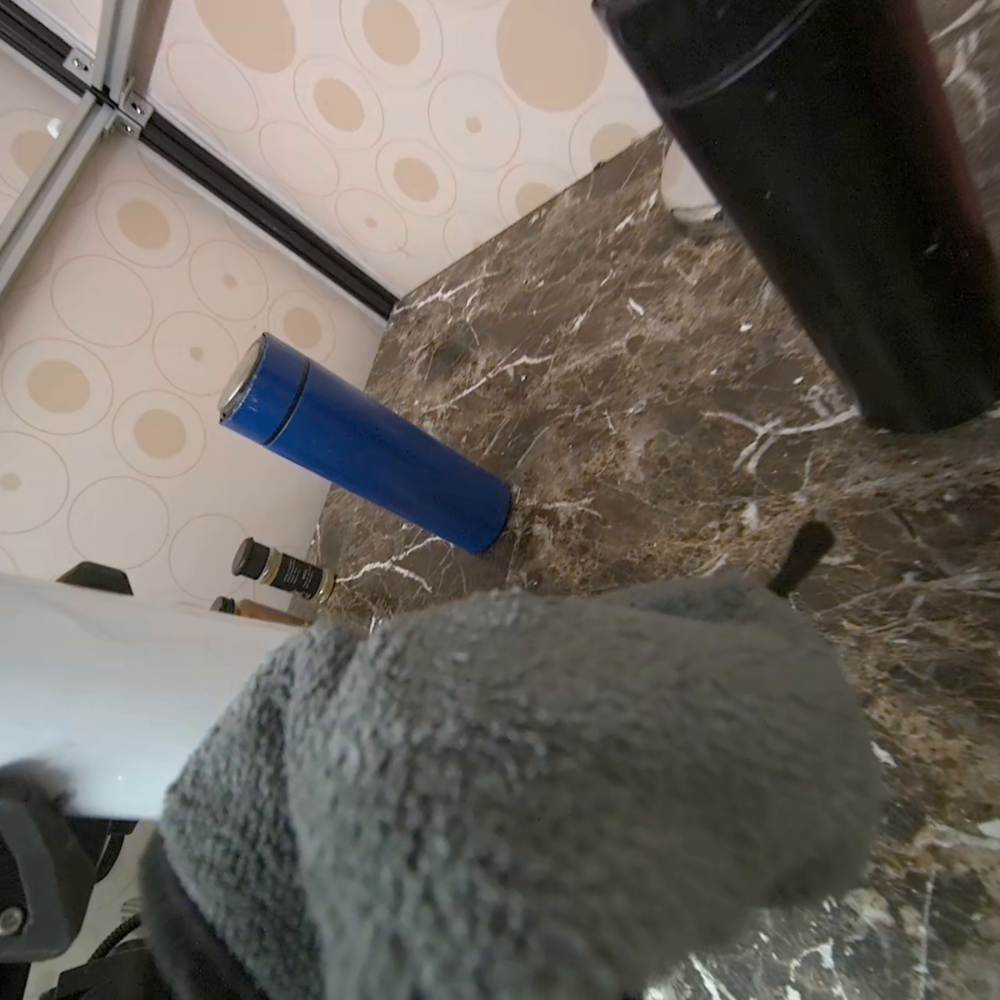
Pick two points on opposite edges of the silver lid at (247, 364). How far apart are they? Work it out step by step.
Actual size: about 5.7 cm
Edge pixels: (221, 418), (263, 334)
Apparent size = sqrt((263 - 221)^2 + (418 - 334)^2) = 94 px
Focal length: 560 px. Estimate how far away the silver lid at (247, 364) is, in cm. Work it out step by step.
Distance from the camera = focal length * actual size / apparent size = 560 * 5.7 / 94 = 34.0 cm
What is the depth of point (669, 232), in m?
0.44
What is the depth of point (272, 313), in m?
0.81
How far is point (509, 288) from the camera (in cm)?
60.0
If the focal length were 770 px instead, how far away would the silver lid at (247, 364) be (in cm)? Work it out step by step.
Distance from the camera = focal length * actual size / apparent size = 770 * 5.7 / 94 = 46.7 cm
